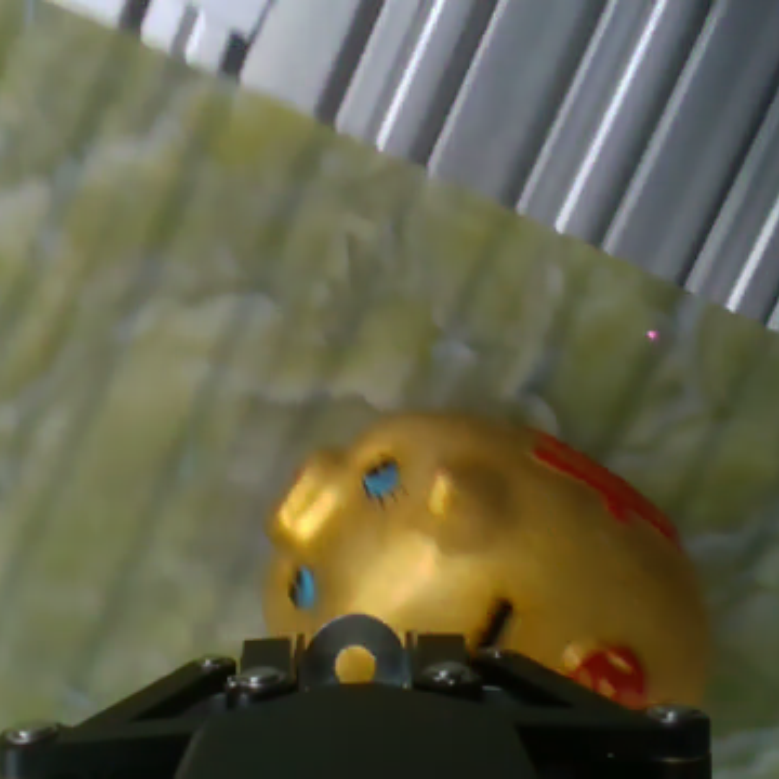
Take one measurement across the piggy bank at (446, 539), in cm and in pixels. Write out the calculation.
True span ≈ 13.6 cm
Endpoints: (279, 505), (696, 592)
Span in pixels = √((696 - 279)² + (592 - 505)²) = 426 px
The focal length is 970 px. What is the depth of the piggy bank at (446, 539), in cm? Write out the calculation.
Depth = focal length × true span / span in pixels = 970 × 13.6 / 426 = 31.0 cm
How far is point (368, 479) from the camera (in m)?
0.317
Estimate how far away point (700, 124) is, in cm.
38.9
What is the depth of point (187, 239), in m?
0.376
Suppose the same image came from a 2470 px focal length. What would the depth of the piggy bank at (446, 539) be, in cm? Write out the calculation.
Depth = focal length × true span / span in pixels = 2470 × 13.6 / 426 = 78.9 cm
